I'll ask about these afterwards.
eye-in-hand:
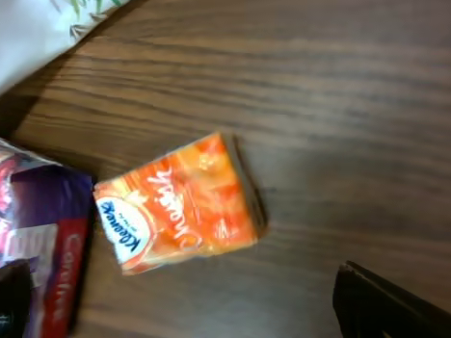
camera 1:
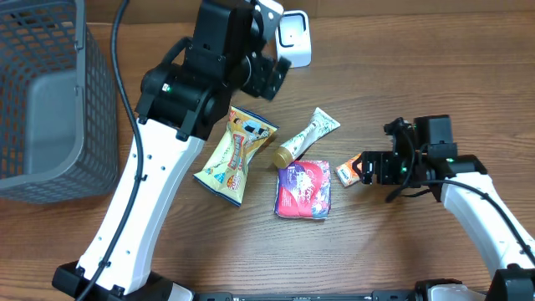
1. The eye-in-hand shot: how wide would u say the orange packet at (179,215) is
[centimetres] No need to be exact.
5 cm or so.
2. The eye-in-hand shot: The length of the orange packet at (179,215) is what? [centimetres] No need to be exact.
It comes to about 8 cm.
